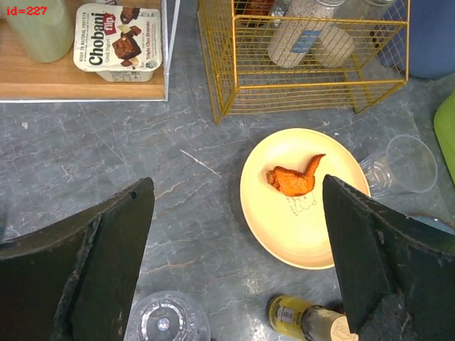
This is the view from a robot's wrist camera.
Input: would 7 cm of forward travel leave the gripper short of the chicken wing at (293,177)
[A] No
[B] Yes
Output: [B] Yes
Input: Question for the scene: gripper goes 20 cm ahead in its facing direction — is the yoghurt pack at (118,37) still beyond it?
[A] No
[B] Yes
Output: [B] Yes
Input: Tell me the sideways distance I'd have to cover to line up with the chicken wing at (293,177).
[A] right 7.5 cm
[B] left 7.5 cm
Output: [A] right 7.5 cm
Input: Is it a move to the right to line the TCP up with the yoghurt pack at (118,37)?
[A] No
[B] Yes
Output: [A] No
